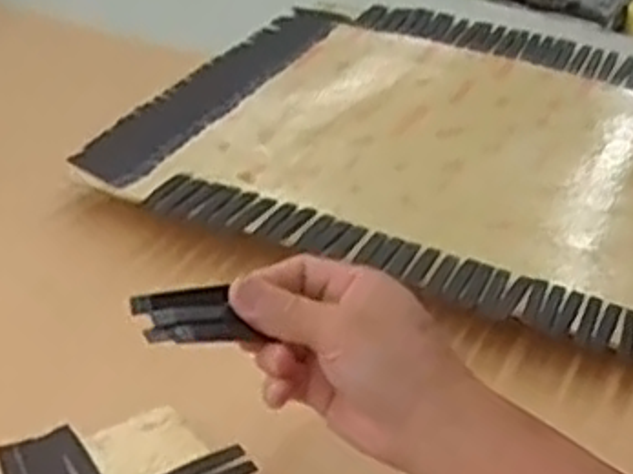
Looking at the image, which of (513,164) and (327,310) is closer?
(327,310)

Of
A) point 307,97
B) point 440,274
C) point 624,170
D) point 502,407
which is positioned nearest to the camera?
point 502,407

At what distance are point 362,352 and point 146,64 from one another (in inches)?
20.12

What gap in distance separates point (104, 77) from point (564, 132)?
1.213 ft

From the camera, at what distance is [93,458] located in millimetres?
564

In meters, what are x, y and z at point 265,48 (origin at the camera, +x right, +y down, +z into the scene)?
(-0.045, -0.169, 0.979)

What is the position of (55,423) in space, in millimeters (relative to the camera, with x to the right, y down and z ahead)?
(-132, 95, 590)

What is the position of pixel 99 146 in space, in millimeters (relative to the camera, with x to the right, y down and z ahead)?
(-154, -66, 810)

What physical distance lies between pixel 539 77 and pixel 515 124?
0.09 meters

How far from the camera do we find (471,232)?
73.0 cm

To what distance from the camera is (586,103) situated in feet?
2.95

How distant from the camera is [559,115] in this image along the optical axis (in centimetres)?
87.2

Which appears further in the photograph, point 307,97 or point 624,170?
point 307,97

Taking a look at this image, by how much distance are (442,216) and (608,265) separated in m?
0.12

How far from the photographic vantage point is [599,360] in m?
0.63

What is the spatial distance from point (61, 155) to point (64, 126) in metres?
0.04

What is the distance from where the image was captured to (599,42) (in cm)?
101.7

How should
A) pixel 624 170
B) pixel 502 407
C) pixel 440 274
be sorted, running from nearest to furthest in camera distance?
pixel 502 407, pixel 440 274, pixel 624 170

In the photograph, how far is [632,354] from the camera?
644mm

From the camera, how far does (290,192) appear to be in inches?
30.02

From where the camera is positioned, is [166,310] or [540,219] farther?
[540,219]

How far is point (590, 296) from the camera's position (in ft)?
2.23

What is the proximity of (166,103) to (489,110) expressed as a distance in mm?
256
